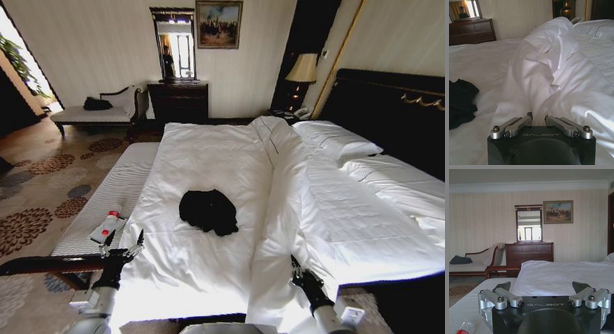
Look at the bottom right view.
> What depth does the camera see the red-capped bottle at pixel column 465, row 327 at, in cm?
59 cm or so.
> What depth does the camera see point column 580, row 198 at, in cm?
363 cm or so.
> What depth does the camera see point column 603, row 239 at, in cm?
367 cm or so.
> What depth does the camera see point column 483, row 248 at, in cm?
376 cm or so.
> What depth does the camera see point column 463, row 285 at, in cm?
296 cm or so.
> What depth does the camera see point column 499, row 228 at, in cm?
372 cm or so.
